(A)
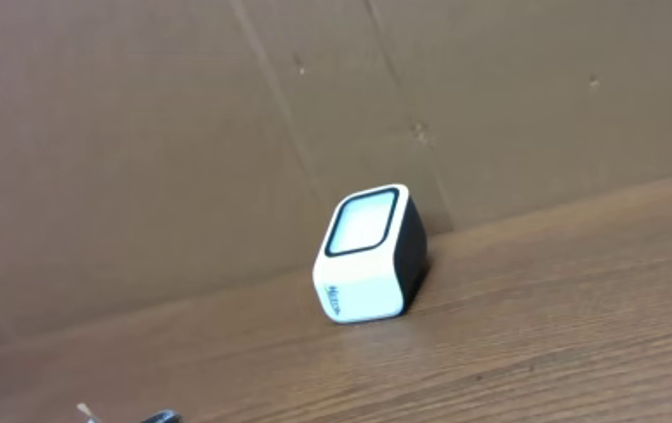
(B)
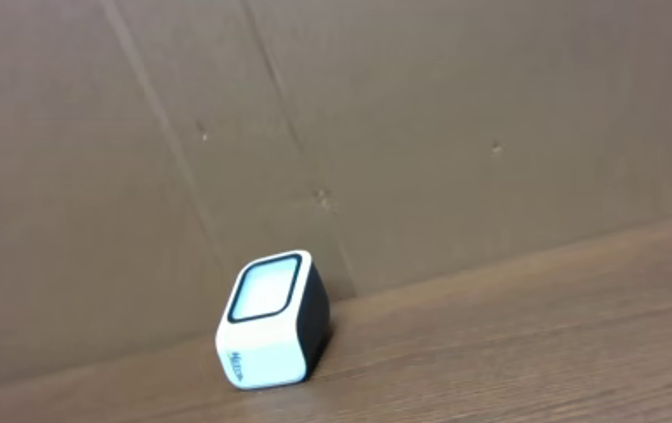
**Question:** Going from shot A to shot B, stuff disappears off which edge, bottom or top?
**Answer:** bottom

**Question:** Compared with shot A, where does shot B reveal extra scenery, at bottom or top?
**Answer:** top

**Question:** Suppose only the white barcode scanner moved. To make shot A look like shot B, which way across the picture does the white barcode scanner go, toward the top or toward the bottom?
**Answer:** toward the bottom

